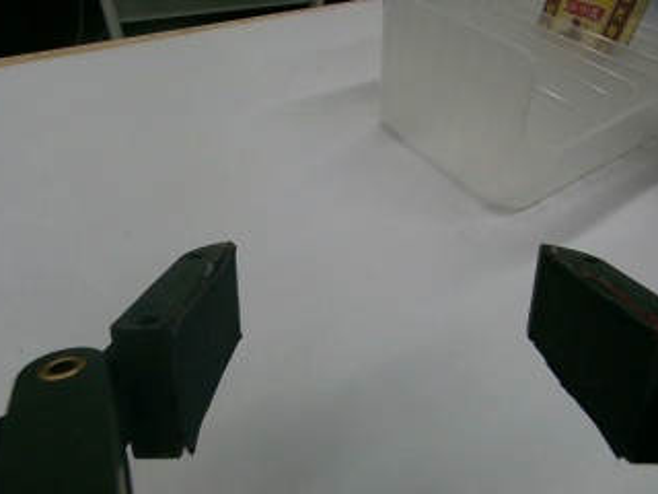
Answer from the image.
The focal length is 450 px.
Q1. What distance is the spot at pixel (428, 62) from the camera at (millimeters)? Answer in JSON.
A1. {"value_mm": 251}

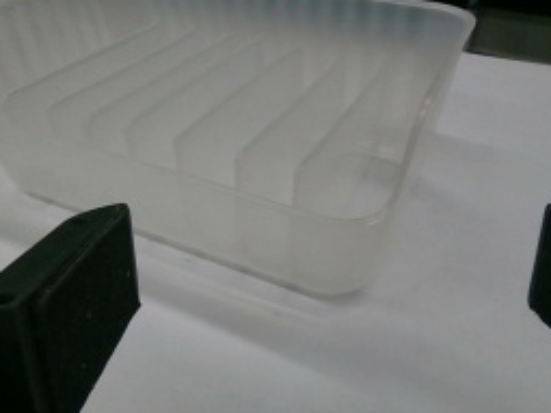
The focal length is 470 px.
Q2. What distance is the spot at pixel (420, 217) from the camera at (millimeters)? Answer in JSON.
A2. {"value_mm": 250}

